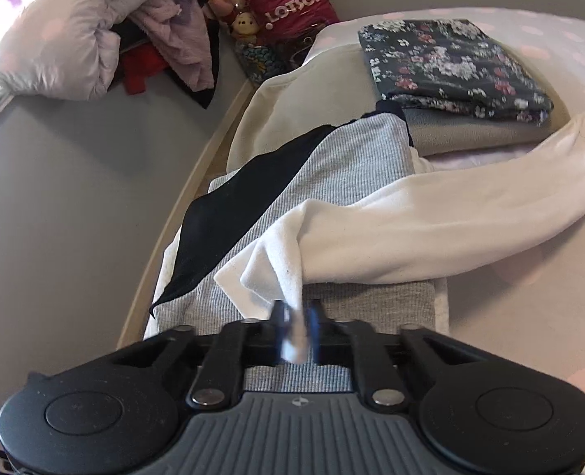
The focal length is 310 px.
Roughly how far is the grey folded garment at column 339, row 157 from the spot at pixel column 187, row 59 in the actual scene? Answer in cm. Estimated: 107.6 cm.
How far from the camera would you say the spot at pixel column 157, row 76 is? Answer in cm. The camera is 111.8 cm from the spot at pixel column 157, row 76.
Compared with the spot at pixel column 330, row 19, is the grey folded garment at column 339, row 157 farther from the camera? no
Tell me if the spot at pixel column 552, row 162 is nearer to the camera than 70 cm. yes
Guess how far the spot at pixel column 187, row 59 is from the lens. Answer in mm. Around 1000 mm.
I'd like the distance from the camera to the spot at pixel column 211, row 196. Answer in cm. 30.0 cm or so.
